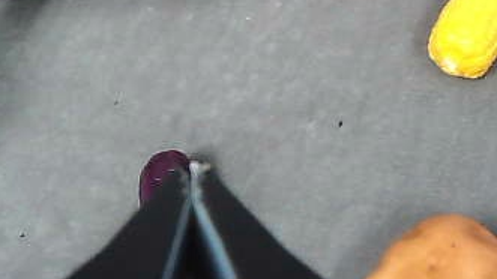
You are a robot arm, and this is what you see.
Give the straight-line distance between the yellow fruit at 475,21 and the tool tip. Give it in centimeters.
36.2 cm
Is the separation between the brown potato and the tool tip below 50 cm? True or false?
True
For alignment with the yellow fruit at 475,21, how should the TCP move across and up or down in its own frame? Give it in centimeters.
18.2 cm right; 6.9 cm down
